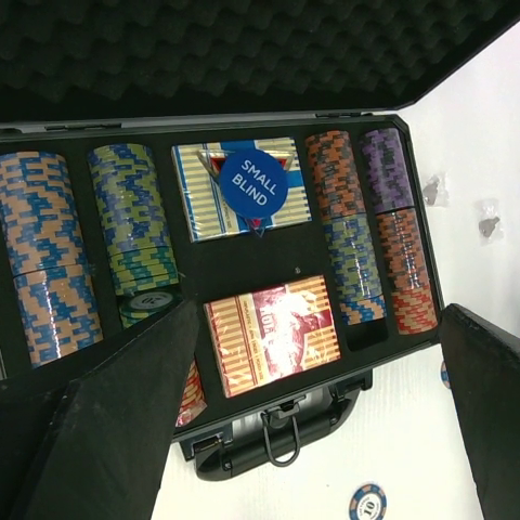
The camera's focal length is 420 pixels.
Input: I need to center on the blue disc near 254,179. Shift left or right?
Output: Left
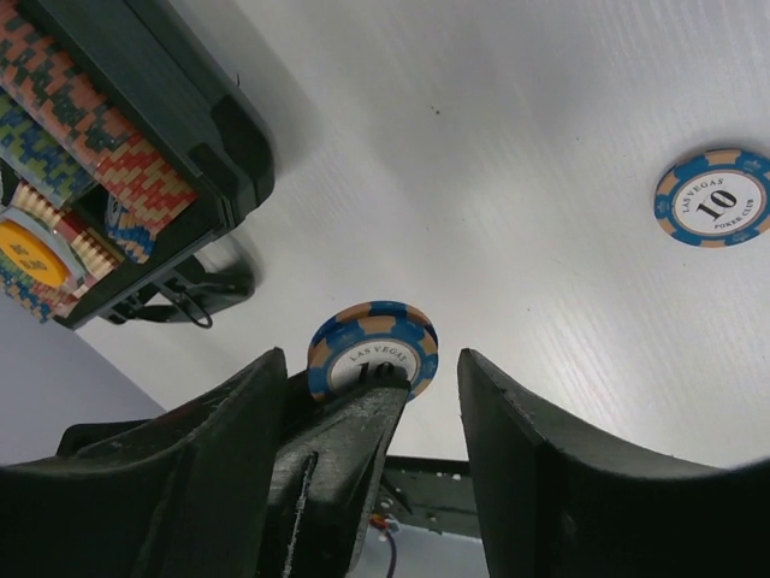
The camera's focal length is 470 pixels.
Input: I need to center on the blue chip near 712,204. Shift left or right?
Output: Right
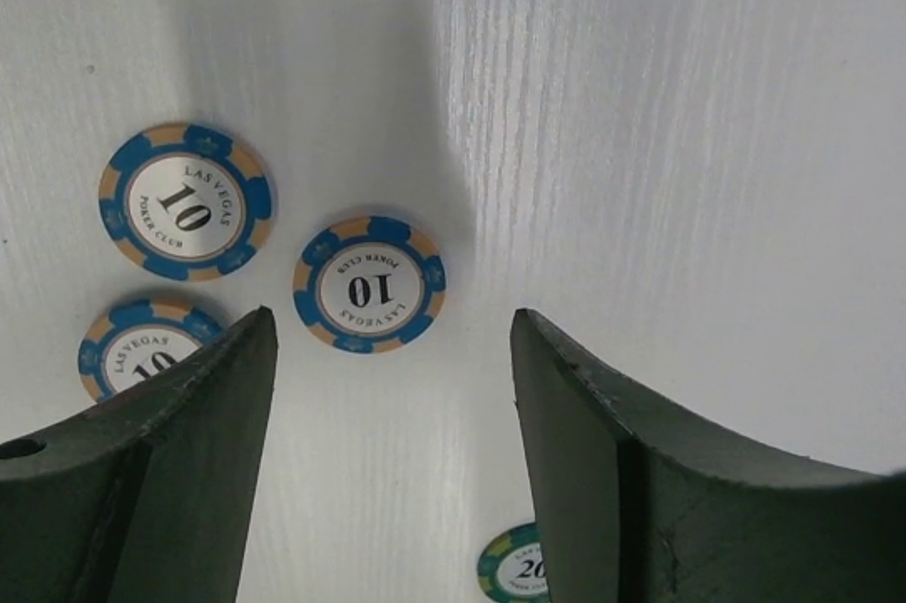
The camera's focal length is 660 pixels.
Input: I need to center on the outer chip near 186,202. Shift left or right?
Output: Left
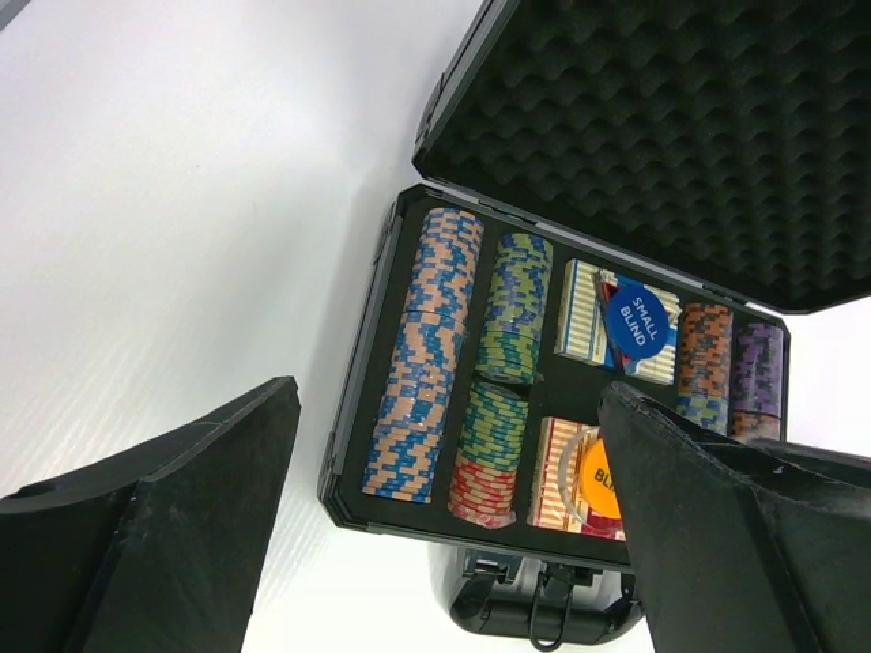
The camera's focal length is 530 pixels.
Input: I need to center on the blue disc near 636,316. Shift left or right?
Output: Right
